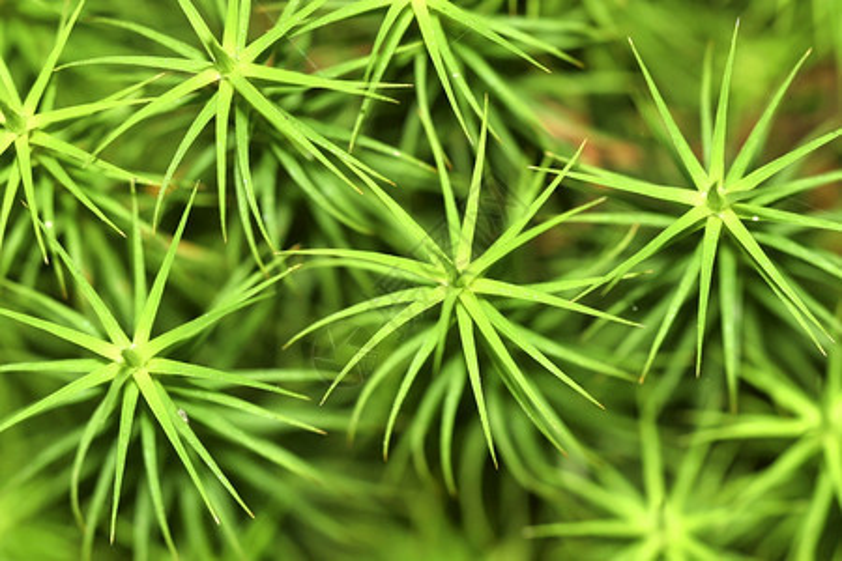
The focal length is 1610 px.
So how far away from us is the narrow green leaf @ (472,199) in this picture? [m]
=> Its depth is about 0.076 metres.
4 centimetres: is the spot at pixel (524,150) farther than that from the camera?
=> yes
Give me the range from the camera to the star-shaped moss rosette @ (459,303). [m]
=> Around 0.075 metres.
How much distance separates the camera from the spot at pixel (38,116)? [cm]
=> About 7.7 centimetres.
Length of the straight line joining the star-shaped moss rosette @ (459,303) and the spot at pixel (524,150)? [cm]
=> Straight line: 1.6 centimetres.
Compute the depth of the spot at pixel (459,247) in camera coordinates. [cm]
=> Approximately 7.6 centimetres.
